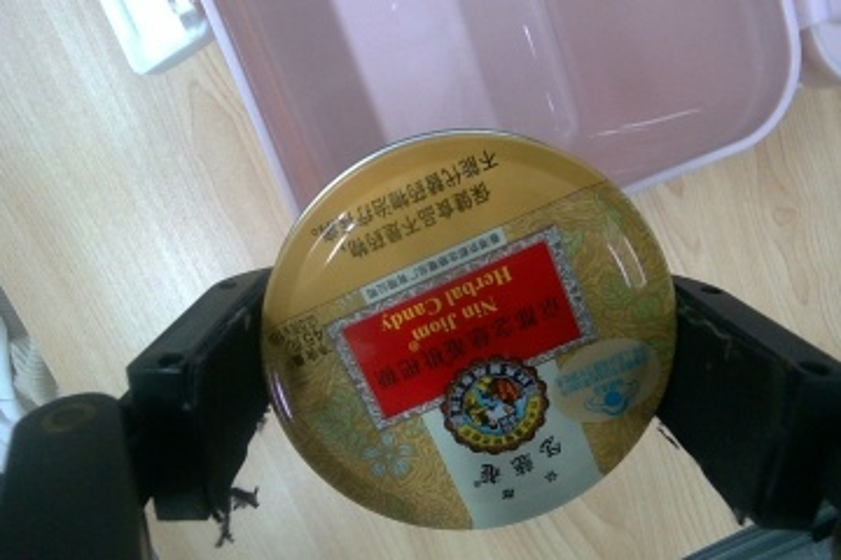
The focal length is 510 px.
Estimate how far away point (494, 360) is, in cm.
8.2
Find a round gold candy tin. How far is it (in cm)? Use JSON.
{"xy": [468, 299], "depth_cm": 8.0}
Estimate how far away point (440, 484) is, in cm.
8.7
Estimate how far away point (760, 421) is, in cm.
7.0
